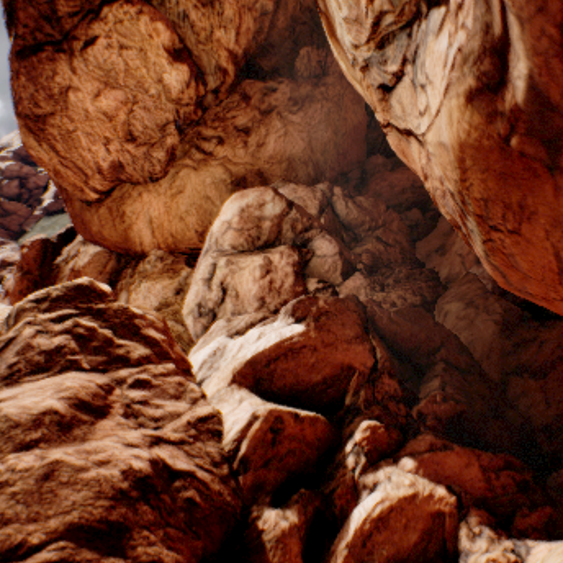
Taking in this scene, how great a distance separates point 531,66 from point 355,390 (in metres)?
13.7

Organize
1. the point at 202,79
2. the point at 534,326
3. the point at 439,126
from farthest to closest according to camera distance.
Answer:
the point at 202,79 → the point at 534,326 → the point at 439,126

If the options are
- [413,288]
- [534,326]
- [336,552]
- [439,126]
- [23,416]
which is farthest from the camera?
[413,288]

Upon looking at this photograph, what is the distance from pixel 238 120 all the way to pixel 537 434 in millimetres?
28726

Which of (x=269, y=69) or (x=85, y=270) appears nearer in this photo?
(x=269, y=69)

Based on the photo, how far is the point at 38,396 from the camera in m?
17.6

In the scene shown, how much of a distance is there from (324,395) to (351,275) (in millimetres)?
14612

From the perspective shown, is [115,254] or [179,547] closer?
[179,547]

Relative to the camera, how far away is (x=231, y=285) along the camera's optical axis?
30738mm

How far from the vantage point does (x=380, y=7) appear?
1274 centimetres

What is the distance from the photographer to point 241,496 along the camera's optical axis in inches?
641

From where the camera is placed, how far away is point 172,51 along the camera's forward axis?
30.4 meters

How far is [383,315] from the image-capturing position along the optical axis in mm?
21561

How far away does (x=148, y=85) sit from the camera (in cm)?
3202

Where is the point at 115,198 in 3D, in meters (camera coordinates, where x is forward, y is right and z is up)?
(38.63, -11.23, 5.90)

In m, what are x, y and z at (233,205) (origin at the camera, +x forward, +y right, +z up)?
(31.82, -2.65, 4.61)

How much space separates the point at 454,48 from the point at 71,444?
47.1 ft

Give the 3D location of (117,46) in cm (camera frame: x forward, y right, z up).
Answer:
(3036, -889, 1316)

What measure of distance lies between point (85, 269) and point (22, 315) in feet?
77.6

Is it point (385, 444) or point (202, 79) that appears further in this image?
point (202, 79)

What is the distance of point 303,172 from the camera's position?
1547 inches

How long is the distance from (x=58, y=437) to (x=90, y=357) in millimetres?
4116

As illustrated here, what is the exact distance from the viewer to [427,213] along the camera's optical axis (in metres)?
36.5
